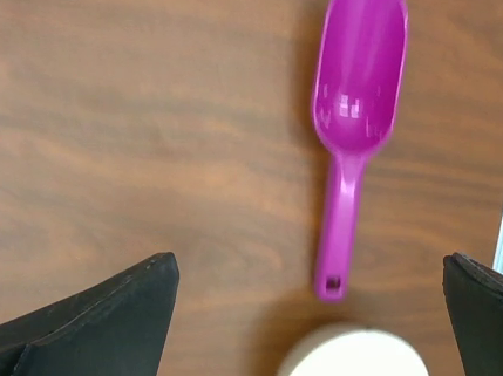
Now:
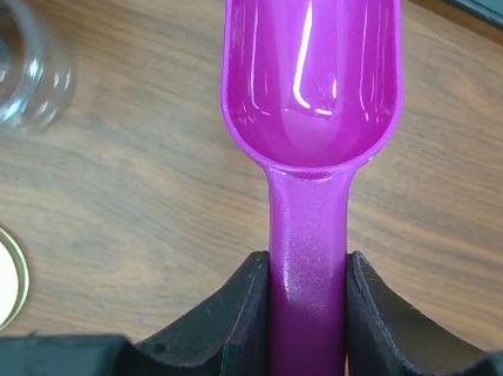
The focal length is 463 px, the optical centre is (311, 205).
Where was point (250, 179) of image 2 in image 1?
[162, 141]
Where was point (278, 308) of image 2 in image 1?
moved
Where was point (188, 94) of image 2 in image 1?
[77, 66]
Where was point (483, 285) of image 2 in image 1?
[404, 194]
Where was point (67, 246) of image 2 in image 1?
out of view
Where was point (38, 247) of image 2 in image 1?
out of view
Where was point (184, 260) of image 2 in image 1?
[115, 232]
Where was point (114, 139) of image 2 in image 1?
[11, 126]
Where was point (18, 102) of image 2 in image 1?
out of view
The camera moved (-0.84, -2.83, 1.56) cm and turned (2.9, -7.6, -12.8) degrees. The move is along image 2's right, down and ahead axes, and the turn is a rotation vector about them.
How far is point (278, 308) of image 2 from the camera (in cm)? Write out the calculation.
Match in image 1: it moved, so can't triangulate
Estimated depth ≈ 12.0 cm
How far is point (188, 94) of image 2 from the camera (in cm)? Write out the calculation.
Match in image 1: (77, 66)
Lens distortion: small
With the camera's turn undone = (77, 66) rotated by (-2.9, 7.6, 12.8) degrees = (183, 59)
Disparity in y = 59 - 94 = -35 px
Pixels from centre = 59 - 205 = -146 px
Depth = (focal length × move down - pixels from centre × move ahead) / disparity = (463 × (-2.83) - (-146) × 1.56) / (-35) = (-1310.29 - (-227.76)) / (-35) = -1082.53 / (-35) = 30.9 cm
